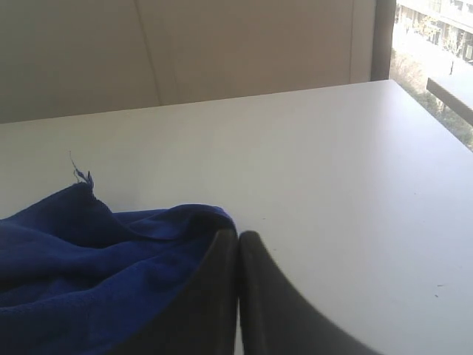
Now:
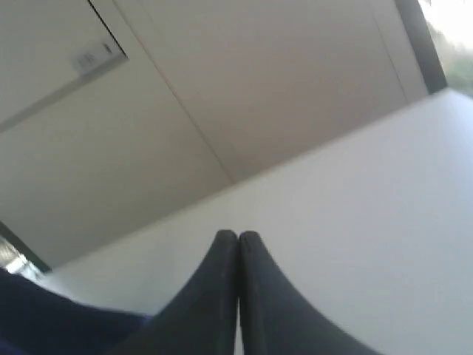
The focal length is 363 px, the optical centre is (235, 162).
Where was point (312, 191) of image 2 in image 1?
[237, 122]
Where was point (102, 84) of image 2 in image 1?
out of view
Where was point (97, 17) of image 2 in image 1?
out of view
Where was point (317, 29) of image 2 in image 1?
out of view
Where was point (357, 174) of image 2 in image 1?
[284, 120]
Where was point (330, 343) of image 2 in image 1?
on the gripper
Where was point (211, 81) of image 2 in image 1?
out of view
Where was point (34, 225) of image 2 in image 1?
out of view
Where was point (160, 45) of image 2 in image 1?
out of view
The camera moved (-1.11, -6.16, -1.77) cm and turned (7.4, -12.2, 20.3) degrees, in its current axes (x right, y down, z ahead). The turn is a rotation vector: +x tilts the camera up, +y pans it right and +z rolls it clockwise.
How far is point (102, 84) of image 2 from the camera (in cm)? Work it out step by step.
Match in image 1: out of view, so can't triangulate
Depth by eye: about 89.5 cm
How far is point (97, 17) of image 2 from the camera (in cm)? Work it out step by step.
Match in image 1: out of view, so can't triangulate
Depth by eye: about 83.7 cm
